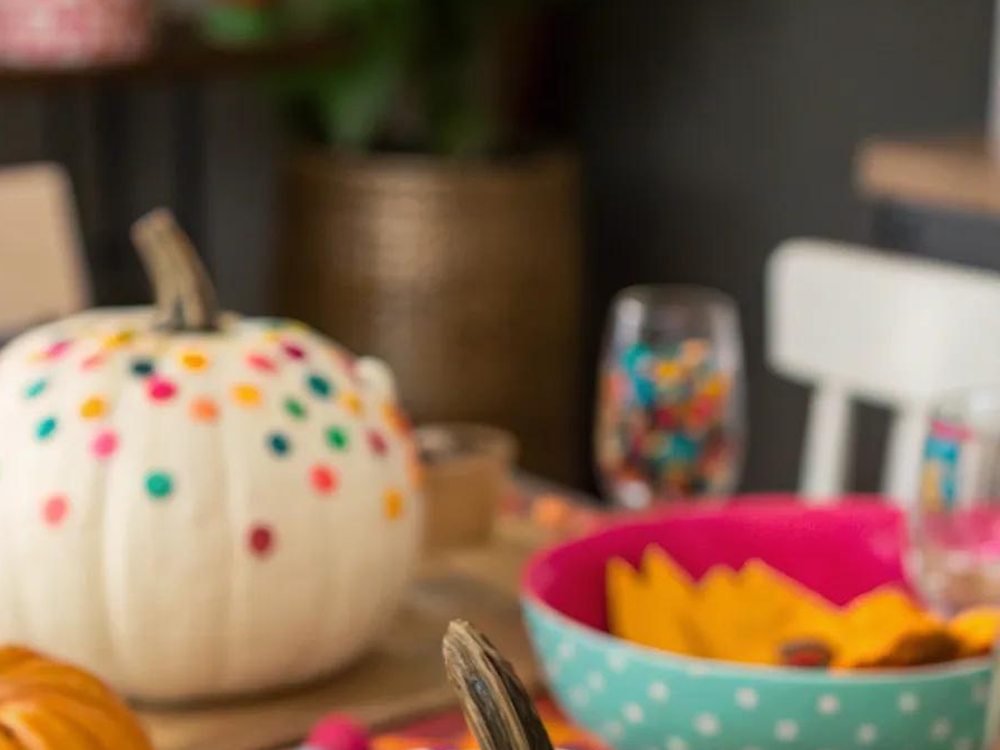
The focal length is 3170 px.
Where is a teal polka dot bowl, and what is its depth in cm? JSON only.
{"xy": [765, 713], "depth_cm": 132.6}
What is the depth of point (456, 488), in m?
1.817
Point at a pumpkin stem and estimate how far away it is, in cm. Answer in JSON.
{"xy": [505, 731], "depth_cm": 110.6}
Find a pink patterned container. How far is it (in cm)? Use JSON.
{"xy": [52, 8], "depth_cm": 332.5}
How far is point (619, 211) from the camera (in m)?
4.143
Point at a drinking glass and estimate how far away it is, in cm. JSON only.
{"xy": [669, 396], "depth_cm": 175.9}
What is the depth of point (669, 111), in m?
4.007
